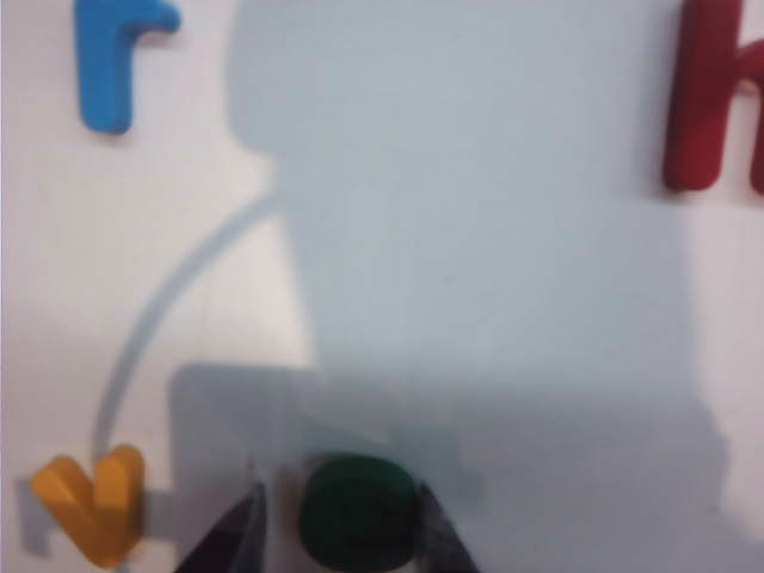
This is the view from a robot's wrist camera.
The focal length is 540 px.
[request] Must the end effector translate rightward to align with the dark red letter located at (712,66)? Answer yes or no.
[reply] Yes.
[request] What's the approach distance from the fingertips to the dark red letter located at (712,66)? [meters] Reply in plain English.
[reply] The fingertips would draw level with the dark red letter located at (712,66) after a forward move of 0.027 meters.
